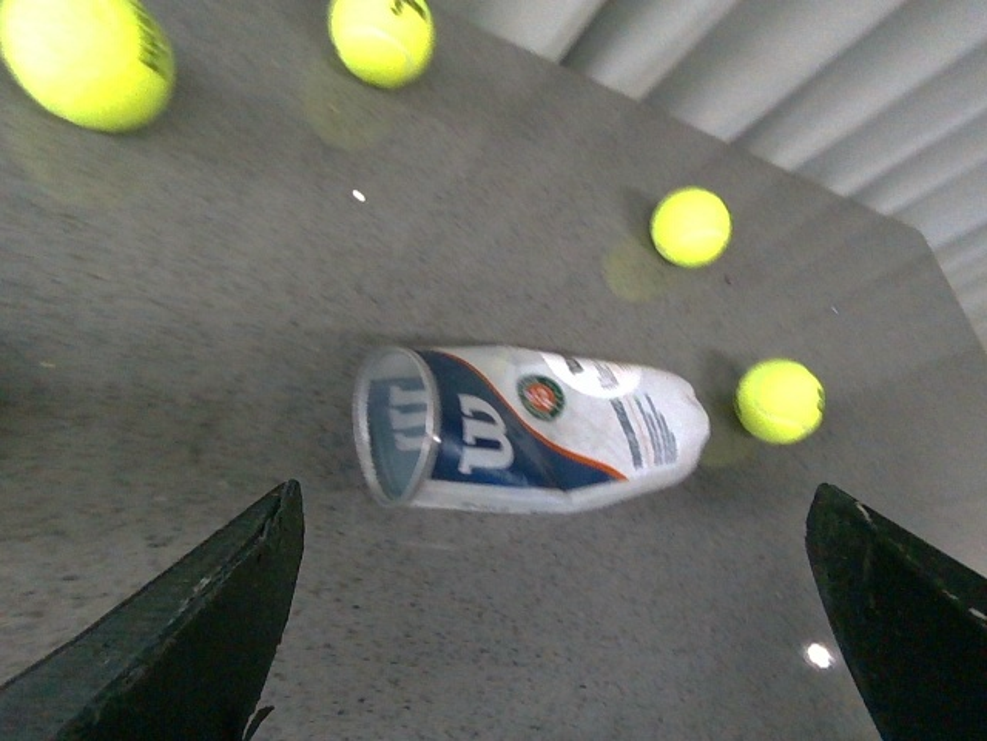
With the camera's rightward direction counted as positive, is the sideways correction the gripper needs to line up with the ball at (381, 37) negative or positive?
negative

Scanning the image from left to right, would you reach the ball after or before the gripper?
before

